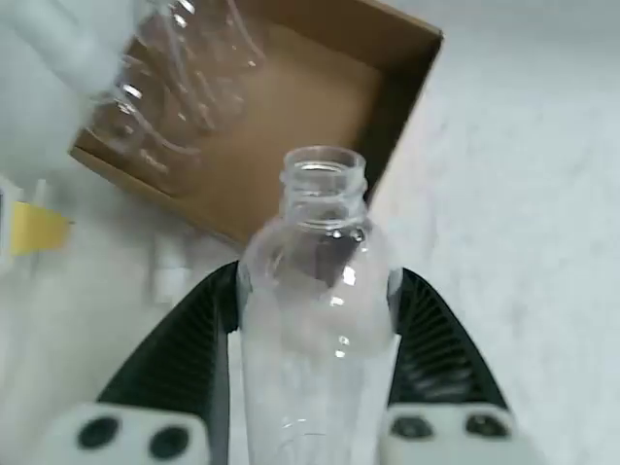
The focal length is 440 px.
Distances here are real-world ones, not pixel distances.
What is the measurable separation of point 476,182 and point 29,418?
302 mm

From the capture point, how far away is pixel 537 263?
0.267 meters

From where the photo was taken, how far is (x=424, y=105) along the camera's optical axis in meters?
0.293

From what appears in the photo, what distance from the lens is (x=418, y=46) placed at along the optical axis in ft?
0.838

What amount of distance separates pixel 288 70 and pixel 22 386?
0.255 metres

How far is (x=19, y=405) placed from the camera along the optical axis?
10.01 inches

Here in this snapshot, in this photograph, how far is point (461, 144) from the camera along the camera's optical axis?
286 millimetres

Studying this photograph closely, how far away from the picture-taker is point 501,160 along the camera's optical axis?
283 millimetres

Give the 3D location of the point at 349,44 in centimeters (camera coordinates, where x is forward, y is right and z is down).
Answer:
(28.8, 2.6, -12.3)

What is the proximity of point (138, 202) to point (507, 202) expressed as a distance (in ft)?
0.768

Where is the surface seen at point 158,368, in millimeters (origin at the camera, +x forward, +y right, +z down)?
(92, -31, 28)

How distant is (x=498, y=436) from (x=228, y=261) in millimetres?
215

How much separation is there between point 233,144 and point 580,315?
0.784 ft

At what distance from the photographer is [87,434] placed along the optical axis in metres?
0.072

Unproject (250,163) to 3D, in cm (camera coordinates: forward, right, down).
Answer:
(28.6, -3.9, -4.5)

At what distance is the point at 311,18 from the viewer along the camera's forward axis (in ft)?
0.924

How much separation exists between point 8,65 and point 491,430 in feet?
1.183

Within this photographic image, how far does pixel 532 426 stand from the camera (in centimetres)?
24.5
